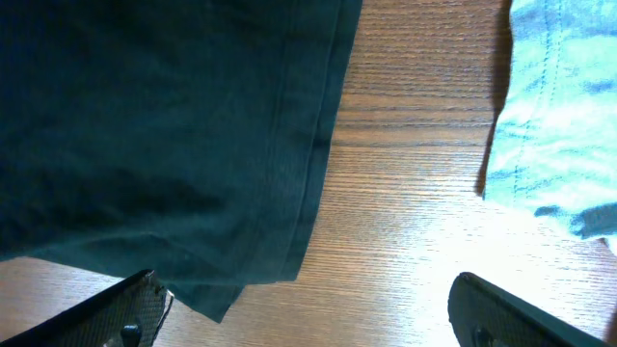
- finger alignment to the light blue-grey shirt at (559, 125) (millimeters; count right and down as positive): 126, -28
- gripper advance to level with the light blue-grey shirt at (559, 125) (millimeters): 79
